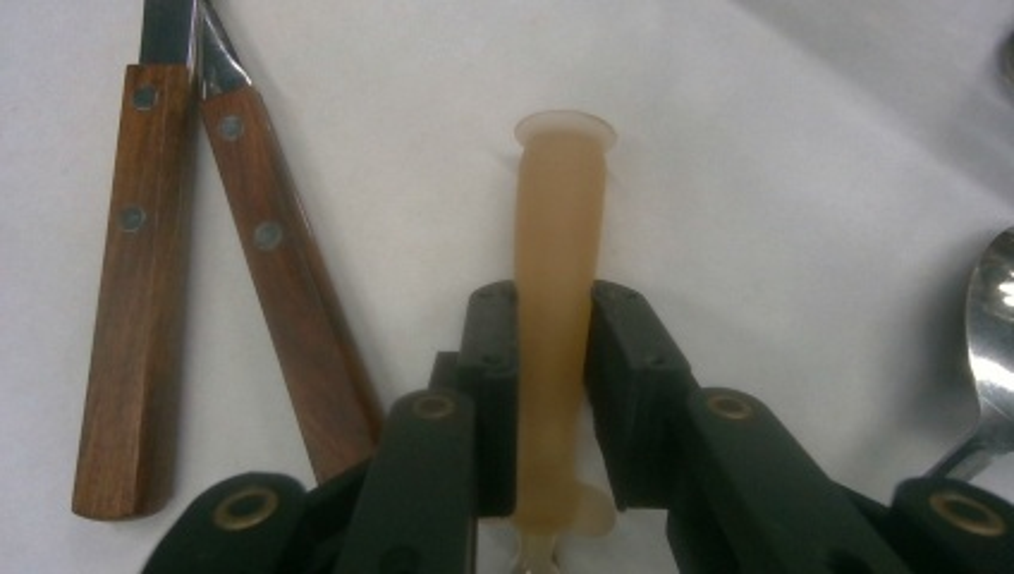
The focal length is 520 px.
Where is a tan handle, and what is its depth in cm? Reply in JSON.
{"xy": [127, 426], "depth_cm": 10.3}
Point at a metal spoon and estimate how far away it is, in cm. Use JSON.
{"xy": [991, 283], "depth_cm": 10.1}
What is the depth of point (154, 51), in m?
0.119
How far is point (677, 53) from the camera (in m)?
0.121
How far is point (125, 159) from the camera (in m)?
0.112
